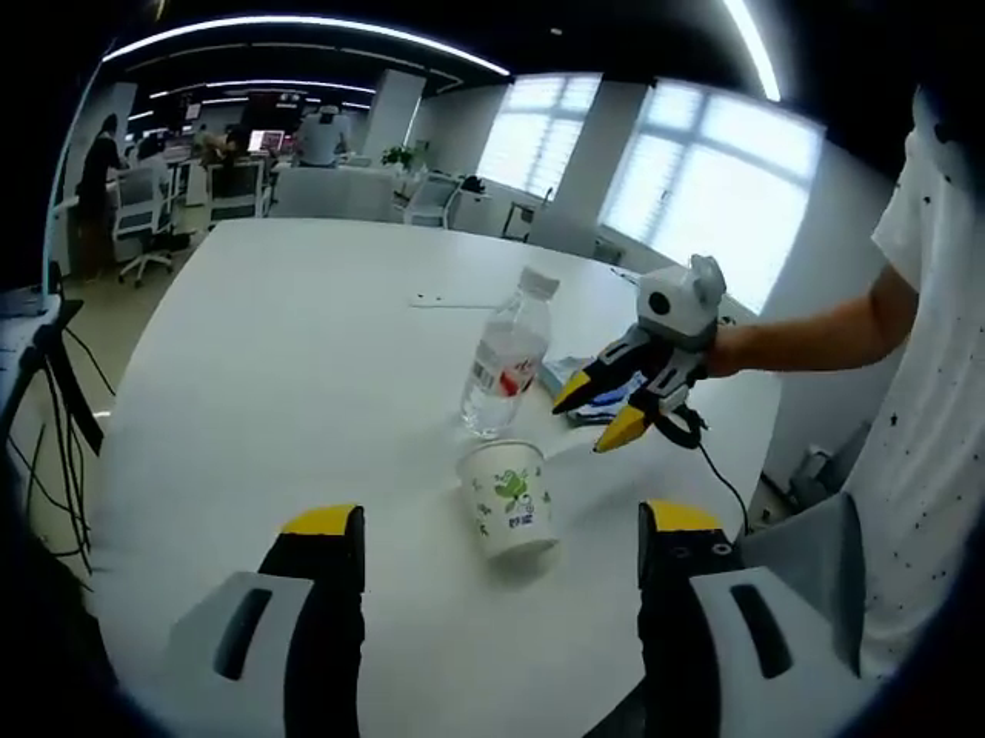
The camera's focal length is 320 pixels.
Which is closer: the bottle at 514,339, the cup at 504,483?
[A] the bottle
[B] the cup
B
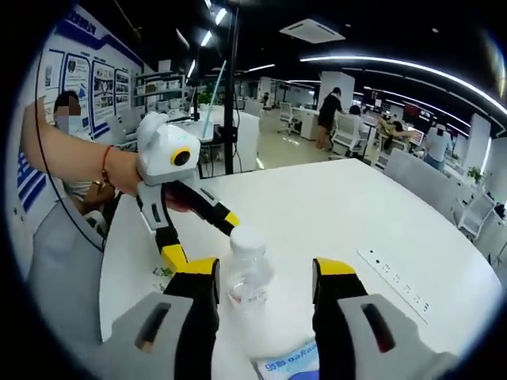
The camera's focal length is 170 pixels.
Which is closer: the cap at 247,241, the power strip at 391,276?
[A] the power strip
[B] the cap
B
